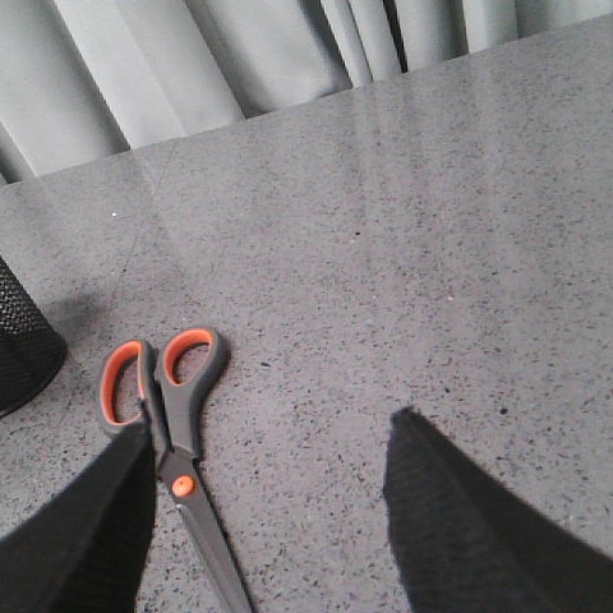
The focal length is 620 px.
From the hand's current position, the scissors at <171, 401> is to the left.
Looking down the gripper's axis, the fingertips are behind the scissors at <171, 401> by seven inches.
